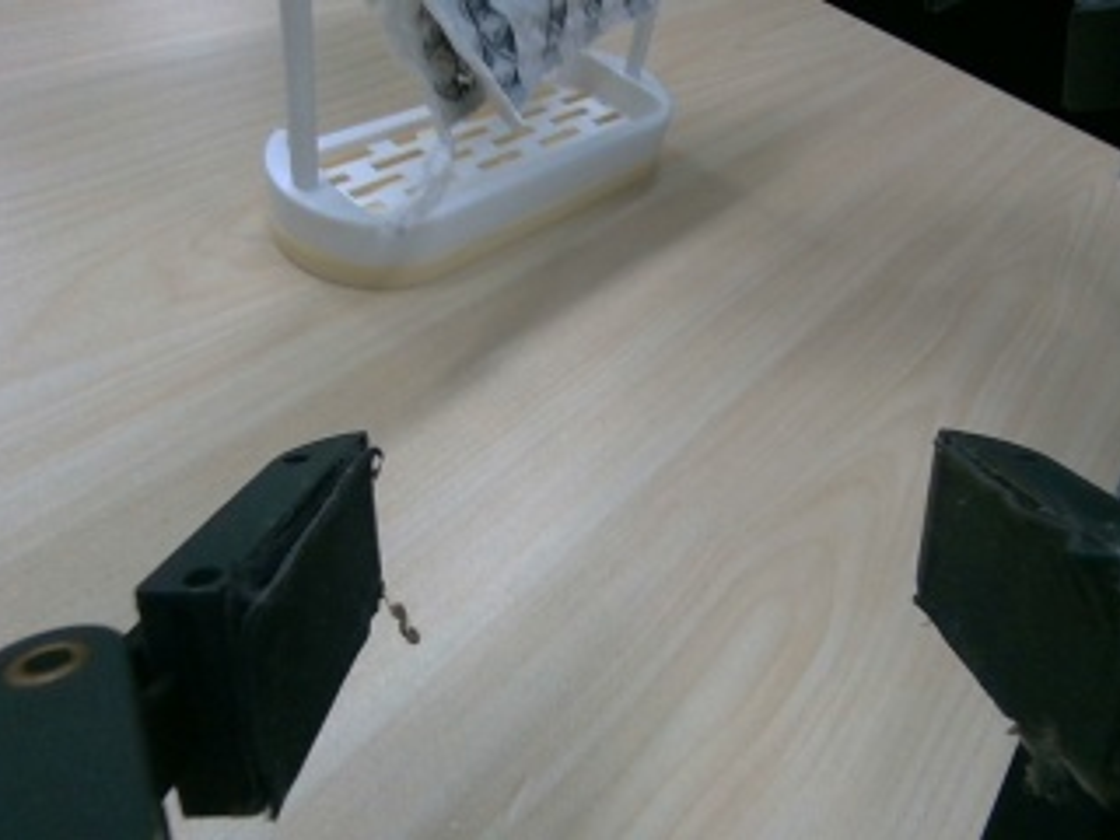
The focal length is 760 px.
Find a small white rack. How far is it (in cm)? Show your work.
Position in the image: (533, 169)
Endpoints: (267, 140), (655, 156)
Size in pixels = sqrt((655 - 267)^2 + (156 - 140)^2) = 388 px
Physical size: about 14.2 cm
Distance = focal length * physical size / size in pixels = 760 * 14.2 / 388 = 27.8 cm
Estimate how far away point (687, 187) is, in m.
0.31
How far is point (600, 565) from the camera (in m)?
0.19
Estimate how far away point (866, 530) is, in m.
0.21
